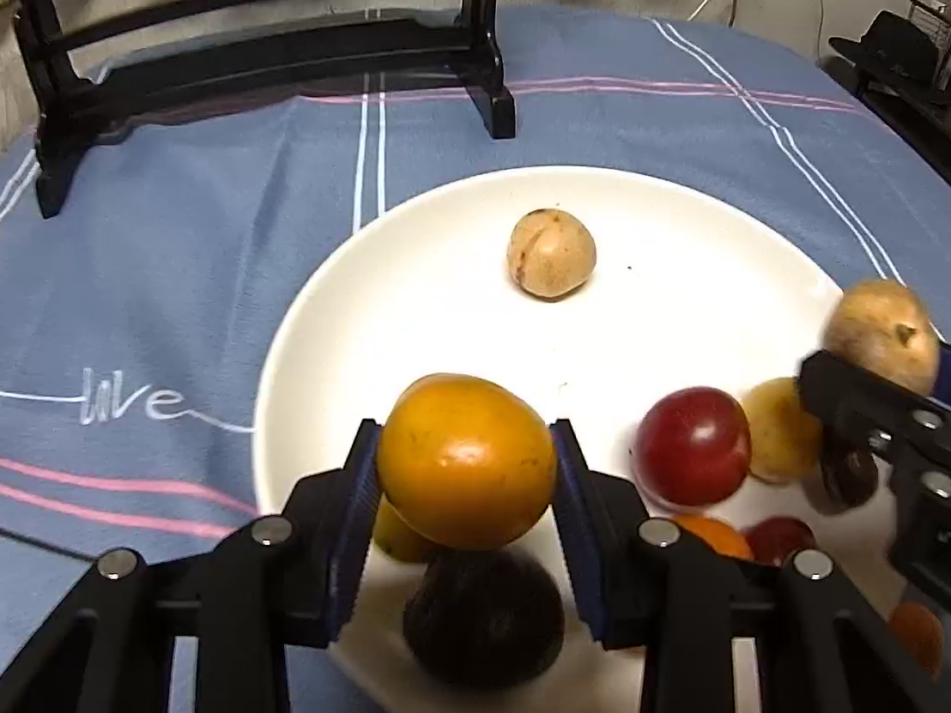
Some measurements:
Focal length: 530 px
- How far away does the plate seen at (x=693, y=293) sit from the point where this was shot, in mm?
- 237 millimetres.
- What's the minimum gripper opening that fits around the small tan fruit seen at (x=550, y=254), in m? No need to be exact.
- 0.04 metres.
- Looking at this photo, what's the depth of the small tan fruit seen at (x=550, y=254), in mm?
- 219 millimetres.
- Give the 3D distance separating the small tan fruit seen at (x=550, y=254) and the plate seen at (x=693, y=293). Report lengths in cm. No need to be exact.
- 8 centimetres.
